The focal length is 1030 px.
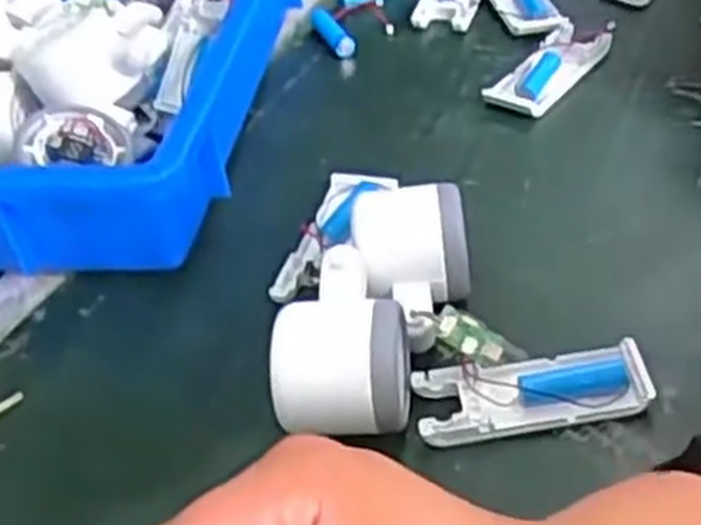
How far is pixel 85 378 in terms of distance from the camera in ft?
1.691

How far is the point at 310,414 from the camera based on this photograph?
17.43 inches

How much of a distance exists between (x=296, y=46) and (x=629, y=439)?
396 millimetres

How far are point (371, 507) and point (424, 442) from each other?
19.4cm

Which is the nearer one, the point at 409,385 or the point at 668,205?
the point at 409,385

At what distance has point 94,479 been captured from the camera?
0.469 meters

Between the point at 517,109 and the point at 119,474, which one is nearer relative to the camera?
the point at 119,474

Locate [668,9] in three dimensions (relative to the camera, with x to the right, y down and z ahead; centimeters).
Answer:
(22.3, -17.8, 71.2)

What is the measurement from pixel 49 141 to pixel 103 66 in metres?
0.075

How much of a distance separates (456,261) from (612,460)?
127mm

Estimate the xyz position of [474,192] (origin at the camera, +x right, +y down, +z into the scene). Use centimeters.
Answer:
(7.1, -3.9, 58.3)

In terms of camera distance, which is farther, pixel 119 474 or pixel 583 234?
pixel 583 234

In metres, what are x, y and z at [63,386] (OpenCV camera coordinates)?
(-0.136, 0.060, 0.509)

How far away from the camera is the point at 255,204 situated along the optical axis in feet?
1.996

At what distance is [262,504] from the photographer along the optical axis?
0.828 feet

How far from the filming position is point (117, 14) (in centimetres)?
66.8

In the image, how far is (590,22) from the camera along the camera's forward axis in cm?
70.9

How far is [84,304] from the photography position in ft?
1.792

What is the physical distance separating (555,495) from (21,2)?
0.485 metres

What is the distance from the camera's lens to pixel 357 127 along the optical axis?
650 mm

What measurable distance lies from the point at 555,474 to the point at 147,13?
42.4 centimetres

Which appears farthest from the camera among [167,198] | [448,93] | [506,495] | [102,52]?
[448,93]

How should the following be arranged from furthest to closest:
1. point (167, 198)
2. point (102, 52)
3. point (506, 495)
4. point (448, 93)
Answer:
point (448, 93)
point (102, 52)
point (167, 198)
point (506, 495)
